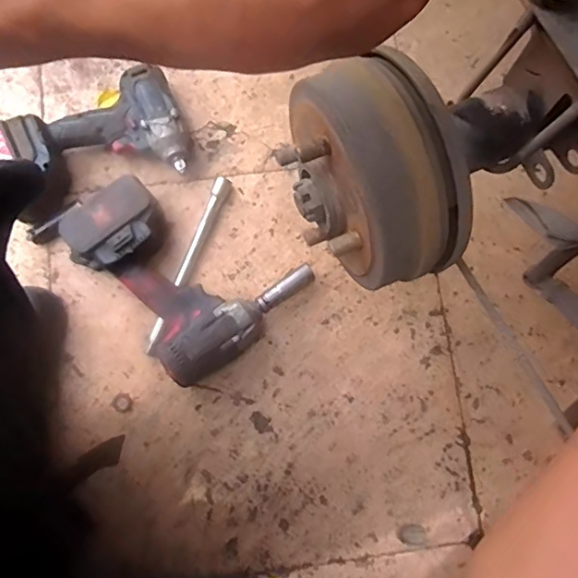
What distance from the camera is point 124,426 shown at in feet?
2.09

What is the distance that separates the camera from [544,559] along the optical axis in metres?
0.23

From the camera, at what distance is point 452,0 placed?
756 mm

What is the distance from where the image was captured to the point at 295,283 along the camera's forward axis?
64.3 centimetres

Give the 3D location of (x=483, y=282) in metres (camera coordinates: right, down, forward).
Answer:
(0.253, -0.009, 0.681)

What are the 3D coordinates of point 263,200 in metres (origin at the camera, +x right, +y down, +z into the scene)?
(-0.034, -0.118, 0.698)

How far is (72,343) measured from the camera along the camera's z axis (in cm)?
65.8

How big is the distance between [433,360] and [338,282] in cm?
15.6

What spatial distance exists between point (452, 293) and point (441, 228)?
346 millimetres

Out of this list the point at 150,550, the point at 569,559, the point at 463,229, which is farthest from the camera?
the point at 150,550

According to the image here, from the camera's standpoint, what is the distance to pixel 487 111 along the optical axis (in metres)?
0.39

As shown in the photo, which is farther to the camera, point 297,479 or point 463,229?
point 297,479

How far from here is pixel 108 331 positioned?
26.13 inches

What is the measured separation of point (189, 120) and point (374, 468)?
51.3cm

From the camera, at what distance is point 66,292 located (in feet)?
2.20

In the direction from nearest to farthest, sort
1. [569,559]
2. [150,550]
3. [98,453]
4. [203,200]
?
[569,559]
[98,453]
[150,550]
[203,200]

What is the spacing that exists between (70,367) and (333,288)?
0.34 m

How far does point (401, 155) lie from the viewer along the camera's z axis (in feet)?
1.07

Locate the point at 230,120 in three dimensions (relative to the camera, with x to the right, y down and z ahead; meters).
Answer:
(-0.080, -0.230, 0.714)

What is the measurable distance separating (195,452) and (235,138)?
0.41m

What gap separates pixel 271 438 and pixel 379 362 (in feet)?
0.54

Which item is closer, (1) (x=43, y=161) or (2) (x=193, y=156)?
(1) (x=43, y=161)
